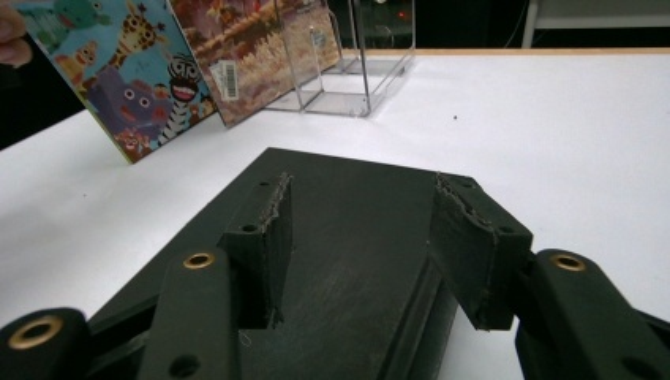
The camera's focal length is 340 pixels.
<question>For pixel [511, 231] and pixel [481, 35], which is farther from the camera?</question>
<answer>Pixel [481, 35]</answer>
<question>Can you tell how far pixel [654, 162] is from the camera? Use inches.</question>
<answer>Around 8.8 inches</answer>
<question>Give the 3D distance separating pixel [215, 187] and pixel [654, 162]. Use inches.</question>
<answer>Around 12.6 inches</answer>
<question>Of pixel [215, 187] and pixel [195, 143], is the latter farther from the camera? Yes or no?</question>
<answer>Yes</answer>
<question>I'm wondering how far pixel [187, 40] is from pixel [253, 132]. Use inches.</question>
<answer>Around 4.1 inches</answer>
